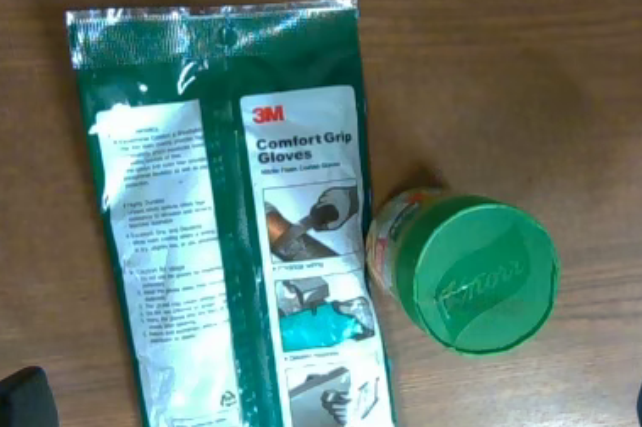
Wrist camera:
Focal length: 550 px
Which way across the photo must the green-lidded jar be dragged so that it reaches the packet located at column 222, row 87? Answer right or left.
left

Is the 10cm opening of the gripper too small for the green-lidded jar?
no

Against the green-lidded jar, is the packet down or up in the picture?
up

